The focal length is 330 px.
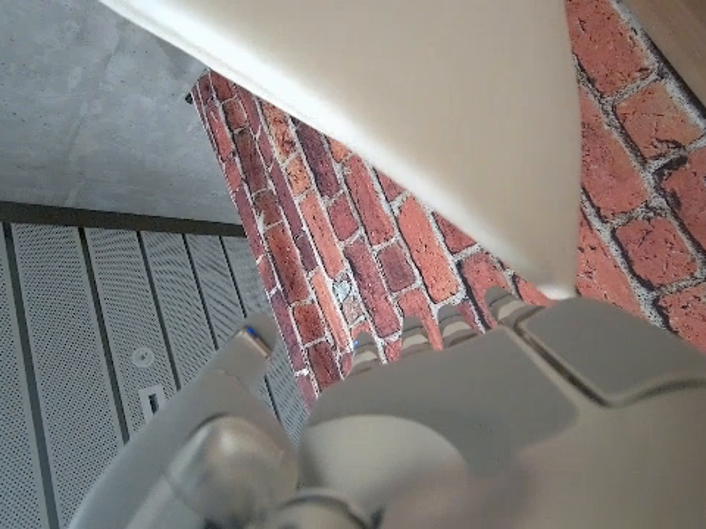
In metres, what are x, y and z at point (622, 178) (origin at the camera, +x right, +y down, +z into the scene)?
(0.361, -0.105, 0.429)

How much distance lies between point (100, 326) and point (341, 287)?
3.299 ft

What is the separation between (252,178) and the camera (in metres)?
0.868

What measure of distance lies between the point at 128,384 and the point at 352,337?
0.952 metres

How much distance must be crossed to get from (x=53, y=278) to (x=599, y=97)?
1551 millimetres

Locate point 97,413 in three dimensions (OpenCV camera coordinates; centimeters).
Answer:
(-82.0, 44.4, 106.8)

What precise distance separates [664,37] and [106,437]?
1540 mm

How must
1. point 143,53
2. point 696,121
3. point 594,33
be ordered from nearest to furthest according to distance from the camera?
point 696,121
point 594,33
point 143,53

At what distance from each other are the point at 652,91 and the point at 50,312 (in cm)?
157.5

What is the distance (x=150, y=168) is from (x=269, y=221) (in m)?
0.769

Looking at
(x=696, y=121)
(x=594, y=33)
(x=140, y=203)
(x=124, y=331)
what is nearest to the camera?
(x=696, y=121)

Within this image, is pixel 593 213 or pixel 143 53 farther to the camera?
pixel 143 53

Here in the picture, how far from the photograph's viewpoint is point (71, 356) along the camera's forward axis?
3.560 feet

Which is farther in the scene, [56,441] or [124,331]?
[124,331]

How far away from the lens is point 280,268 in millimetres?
808

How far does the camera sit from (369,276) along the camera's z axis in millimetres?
663

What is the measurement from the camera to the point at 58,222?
48.53 inches

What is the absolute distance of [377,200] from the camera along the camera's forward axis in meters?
0.651

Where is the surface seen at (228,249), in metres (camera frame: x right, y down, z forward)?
(-0.659, -0.073, 1.767)

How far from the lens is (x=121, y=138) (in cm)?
113.2

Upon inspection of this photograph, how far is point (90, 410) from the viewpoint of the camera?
105.9cm

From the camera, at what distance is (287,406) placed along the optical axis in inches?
62.24
